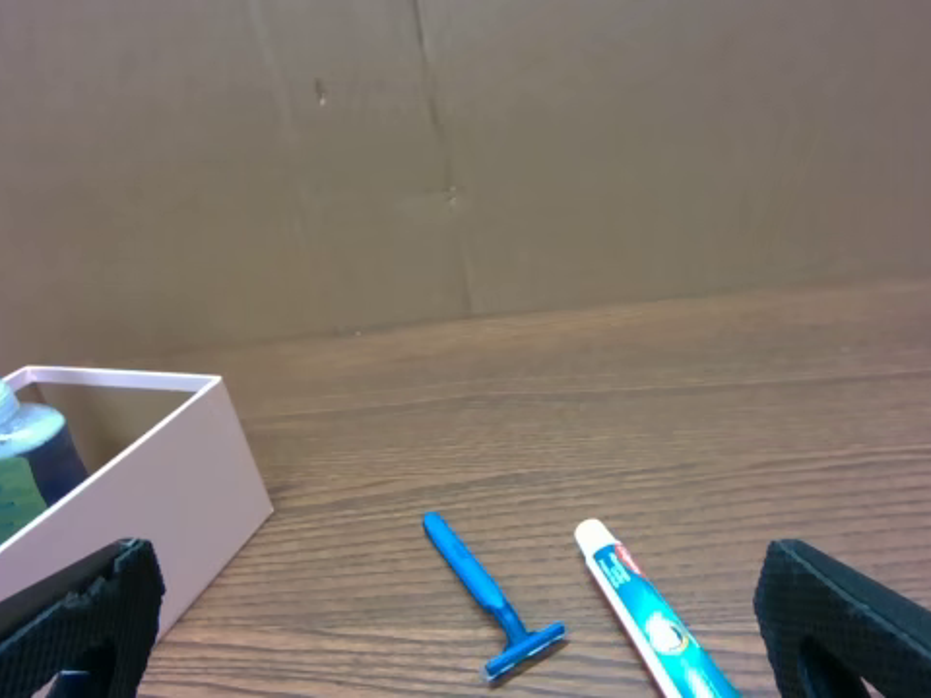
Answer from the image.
Input: If the toothpaste tube @ <681, 667> is tapped gently on its right side as the camera sees it, so it shifts a bit, are the blue razor @ <526, 642> and the toothpaste tube @ <681, 667> further apart or closer together afterwards?
Output: Closer together.
Input: Relative to the toothpaste tube @ <681, 667>, is the camera's pointing error a rightward one?
Output: No.
